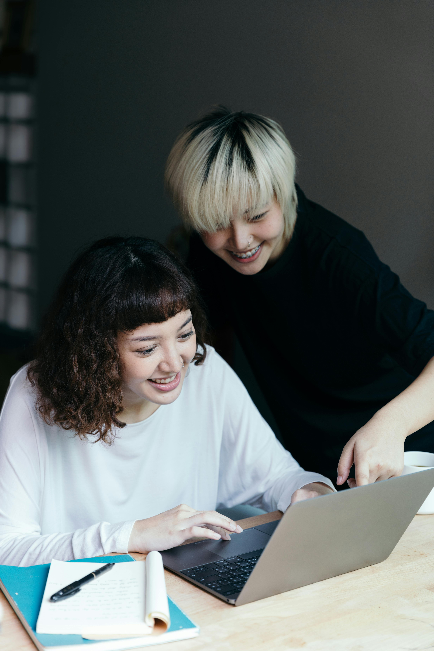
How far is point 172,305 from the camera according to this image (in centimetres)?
119

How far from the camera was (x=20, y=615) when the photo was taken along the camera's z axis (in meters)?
0.82

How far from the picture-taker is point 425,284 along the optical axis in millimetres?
2092

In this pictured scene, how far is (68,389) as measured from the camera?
1.24m

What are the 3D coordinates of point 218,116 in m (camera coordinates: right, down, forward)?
(0.00, -0.47, 1.41)

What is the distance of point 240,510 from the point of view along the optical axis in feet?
5.16

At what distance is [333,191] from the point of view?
2.29m

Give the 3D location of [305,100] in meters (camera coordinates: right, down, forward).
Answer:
(0.33, -0.84, 2.33)

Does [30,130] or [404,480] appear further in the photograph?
[30,130]

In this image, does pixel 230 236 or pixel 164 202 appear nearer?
pixel 230 236

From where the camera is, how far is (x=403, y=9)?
6.64 feet

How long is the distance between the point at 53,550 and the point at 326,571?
0.45 metres

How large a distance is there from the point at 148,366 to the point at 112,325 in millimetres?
105

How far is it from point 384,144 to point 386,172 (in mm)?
93

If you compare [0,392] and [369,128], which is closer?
[369,128]

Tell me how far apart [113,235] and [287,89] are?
1359 millimetres

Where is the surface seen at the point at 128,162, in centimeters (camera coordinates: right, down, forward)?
(-44, -81, 311)

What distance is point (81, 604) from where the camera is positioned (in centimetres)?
83

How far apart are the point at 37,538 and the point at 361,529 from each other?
0.55m

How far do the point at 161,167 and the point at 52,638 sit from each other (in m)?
2.49

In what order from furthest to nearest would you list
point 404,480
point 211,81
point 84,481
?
point 211,81 > point 84,481 > point 404,480

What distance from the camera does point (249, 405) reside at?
59.1 inches

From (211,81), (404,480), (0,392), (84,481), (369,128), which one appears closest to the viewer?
(404,480)
